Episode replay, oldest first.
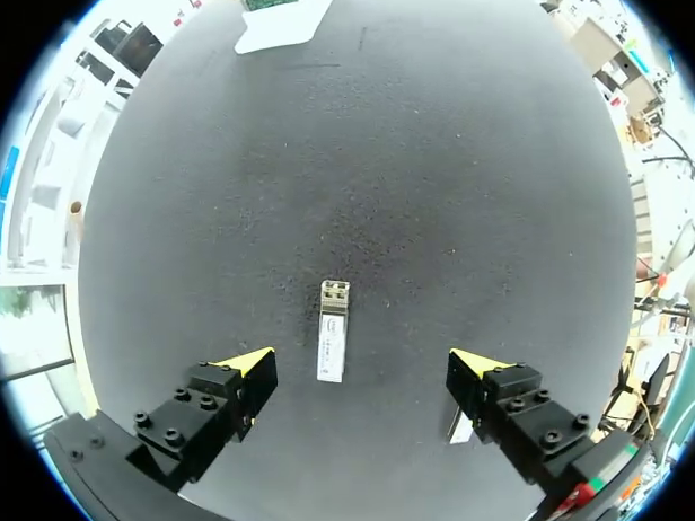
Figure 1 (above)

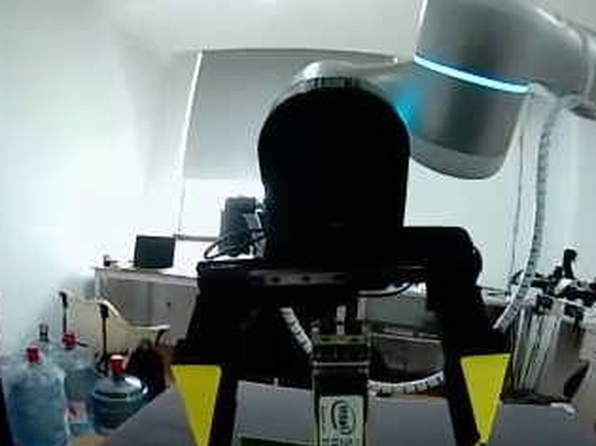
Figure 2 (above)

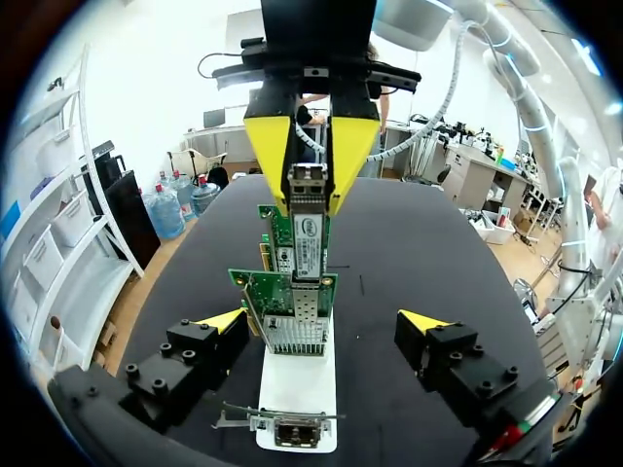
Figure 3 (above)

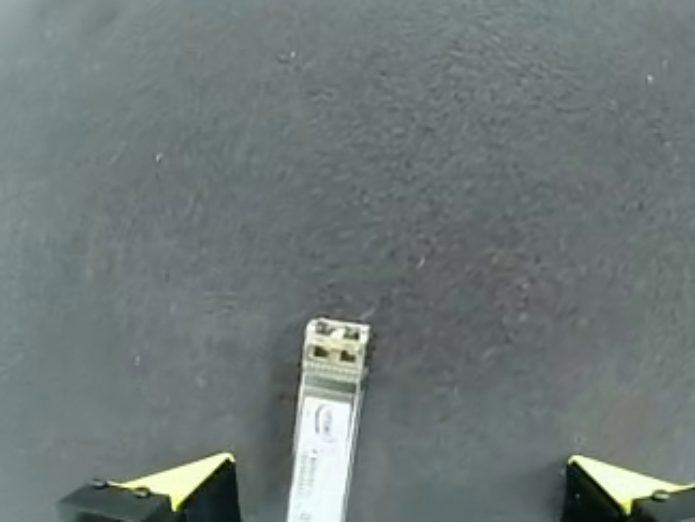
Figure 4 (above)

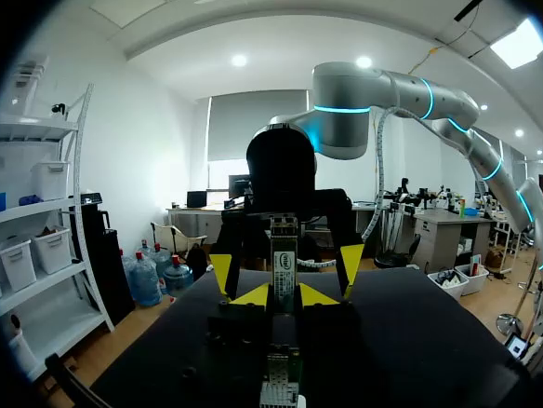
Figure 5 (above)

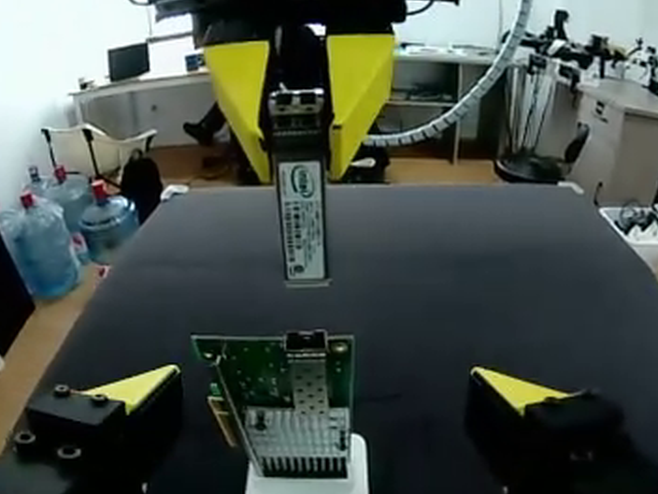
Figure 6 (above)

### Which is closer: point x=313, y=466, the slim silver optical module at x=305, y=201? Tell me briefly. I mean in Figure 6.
The slim silver optical module at x=305, y=201.

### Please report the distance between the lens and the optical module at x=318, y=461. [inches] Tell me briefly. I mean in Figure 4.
Looks like 3.8 in.

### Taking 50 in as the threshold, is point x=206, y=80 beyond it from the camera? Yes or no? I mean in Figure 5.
yes

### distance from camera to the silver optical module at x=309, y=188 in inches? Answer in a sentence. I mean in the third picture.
The depth is 3.6 in.

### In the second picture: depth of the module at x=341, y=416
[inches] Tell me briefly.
3.9 in, roughly.

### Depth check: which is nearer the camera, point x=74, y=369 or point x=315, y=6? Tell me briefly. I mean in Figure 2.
Going with point x=74, y=369.

